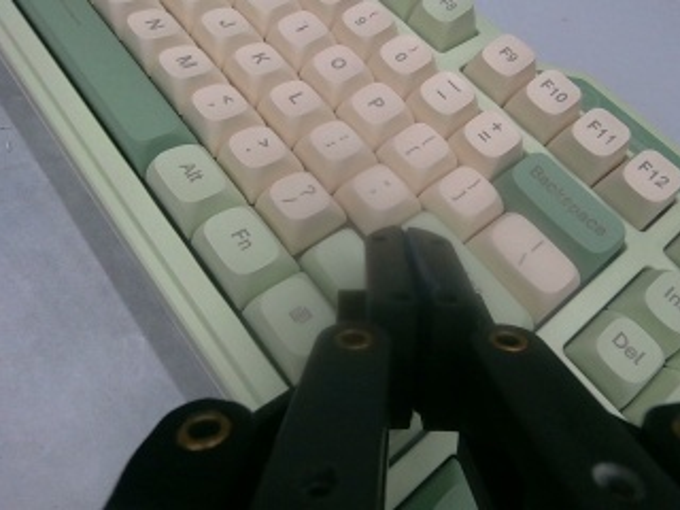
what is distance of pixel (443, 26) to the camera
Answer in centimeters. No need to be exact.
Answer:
15 centimeters
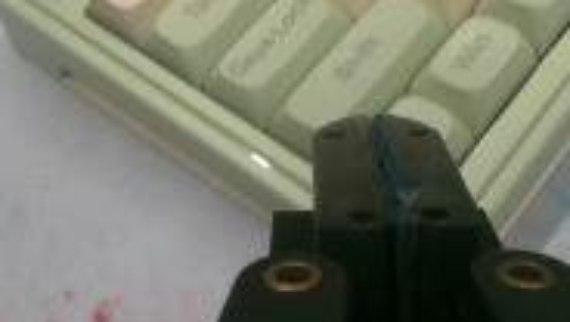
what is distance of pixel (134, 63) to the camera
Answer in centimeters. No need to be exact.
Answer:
16 centimeters
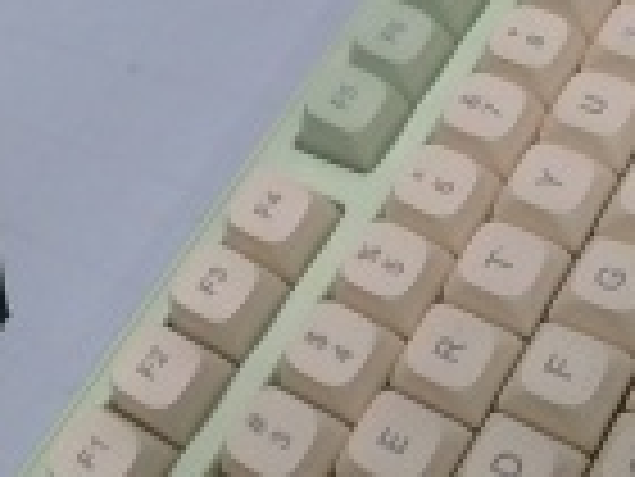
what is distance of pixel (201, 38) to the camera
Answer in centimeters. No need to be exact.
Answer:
29 centimeters
